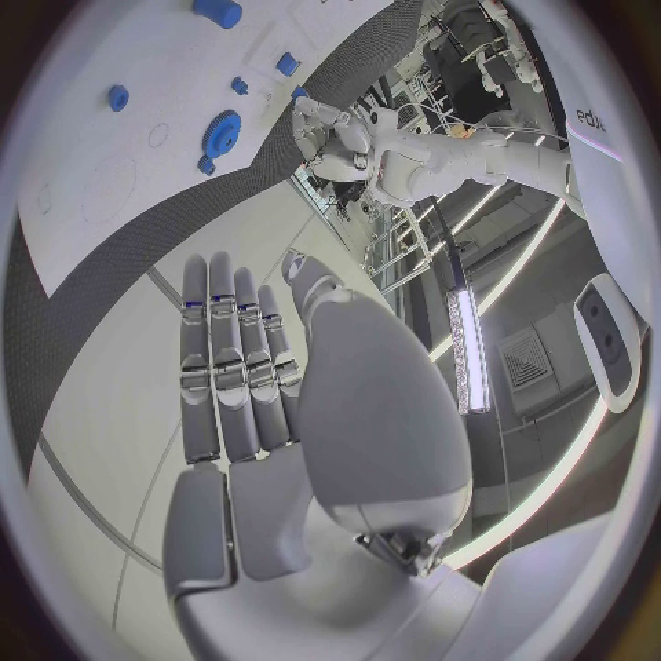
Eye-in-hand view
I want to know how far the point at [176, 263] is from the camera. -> Roughly 84 centimeters.
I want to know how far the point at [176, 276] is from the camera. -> Roughly 84 centimeters.
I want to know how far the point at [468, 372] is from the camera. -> Roughly 50 centimeters.
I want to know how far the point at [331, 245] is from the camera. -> Roughly 131 centimeters.
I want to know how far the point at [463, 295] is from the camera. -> Roughly 57 centimeters.
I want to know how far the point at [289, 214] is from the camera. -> Roughly 118 centimeters.
